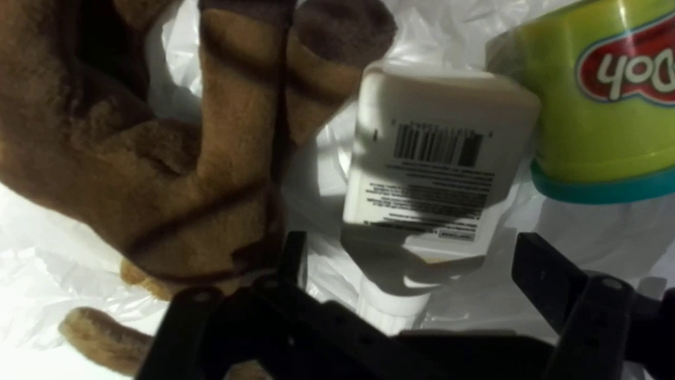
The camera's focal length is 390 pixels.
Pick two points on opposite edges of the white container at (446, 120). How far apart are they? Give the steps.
True size ≈ 5.3 cm
Opposite edges: (347, 191), (501, 212)
Apparent size = √((501 - 347)² + (212 - 191)²) = 155 px
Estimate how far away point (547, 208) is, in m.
0.158
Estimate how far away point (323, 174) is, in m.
0.162
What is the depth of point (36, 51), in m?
0.105
